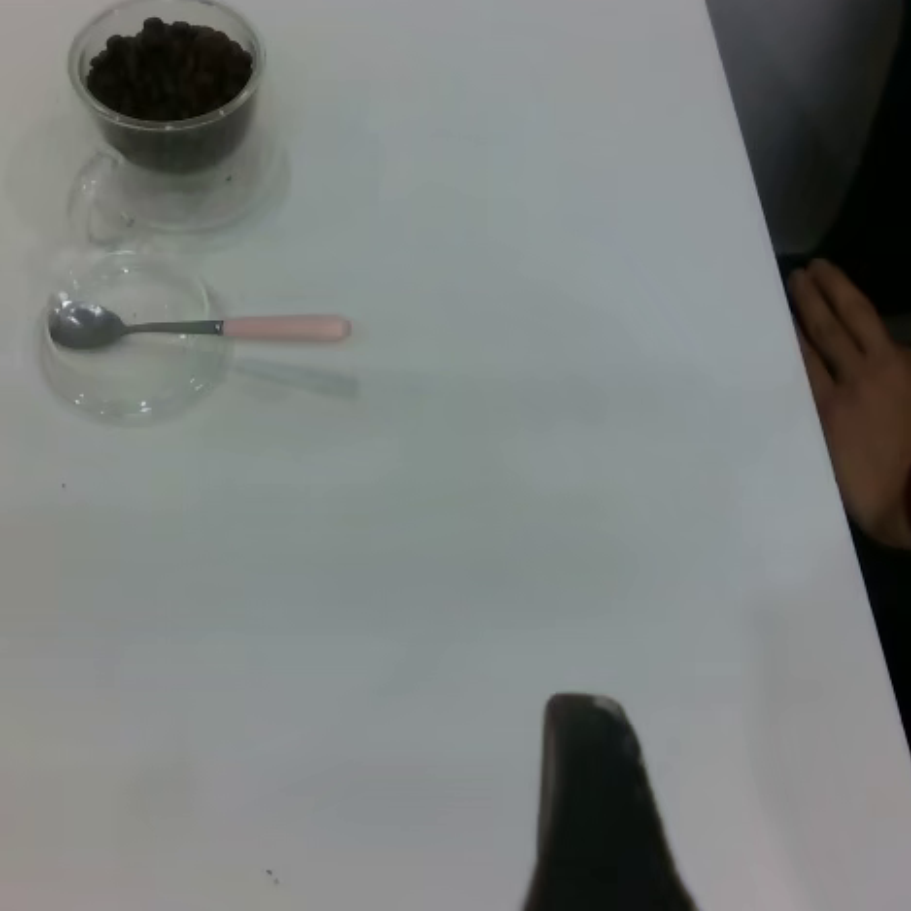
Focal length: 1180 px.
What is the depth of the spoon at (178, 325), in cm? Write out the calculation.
Actual span: about 13.6 cm
Edges: (49, 325), (348, 325)
Span in the image = 348 - 49 = 299 px
Distance from the camera = focal length * actual span / span in the image = 1180 * 13.6 / 299 = 53.7 cm
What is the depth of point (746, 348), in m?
0.555
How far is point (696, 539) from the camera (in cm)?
50.7
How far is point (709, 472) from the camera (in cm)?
52.3
